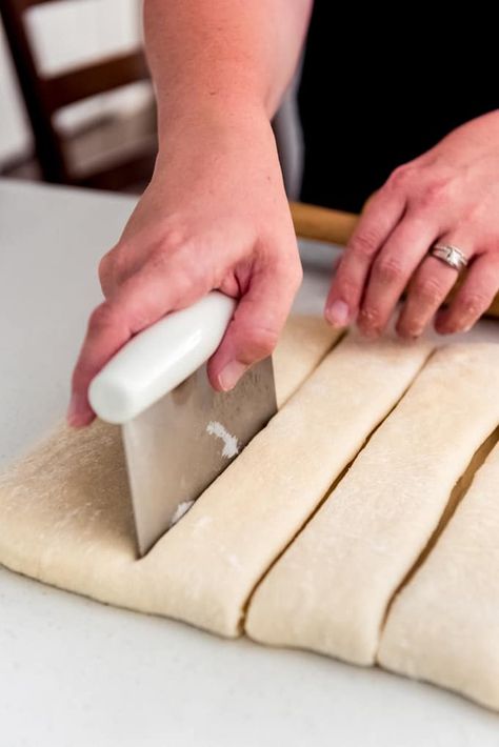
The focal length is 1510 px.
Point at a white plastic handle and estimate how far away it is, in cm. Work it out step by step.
Location: (160, 359)
Opposite edges: (95, 411), (233, 299)
Apparent span = √((233 - 95)² + (411 - 299)²) = 178 px
True span ≈ 8.0 cm
Distance = focal length · true span / apparent span = 1510 · 8.0 / 178 = 67.9 cm
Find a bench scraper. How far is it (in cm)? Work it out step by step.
Location: (179, 411)
Opposite edges: (141, 554), (208, 294)
Apparent span = √((208 - 141)² + (554 - 294)²) = 268 px
True span ≈ 12.6 cm
Distance = focal length · true span / apparent span = 1510 · 12.6 / 268 = 71.0 cm
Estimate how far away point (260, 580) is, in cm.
68.6
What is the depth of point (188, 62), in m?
0.84
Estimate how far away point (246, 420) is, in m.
0.77
